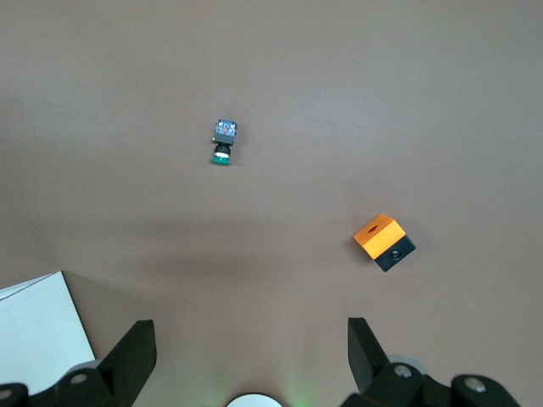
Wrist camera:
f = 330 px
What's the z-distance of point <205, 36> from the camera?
~59.9 centimetres
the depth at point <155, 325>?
~67.4 centimetres
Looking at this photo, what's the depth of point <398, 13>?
~59.0 centimetres
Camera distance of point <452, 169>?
~62.7 centimetres
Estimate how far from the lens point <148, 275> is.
~66.0 centimetres
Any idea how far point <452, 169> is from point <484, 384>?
~61.6 centimetres
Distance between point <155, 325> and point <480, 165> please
~72.0 centimetres
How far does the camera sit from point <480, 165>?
~62.5 centimetres
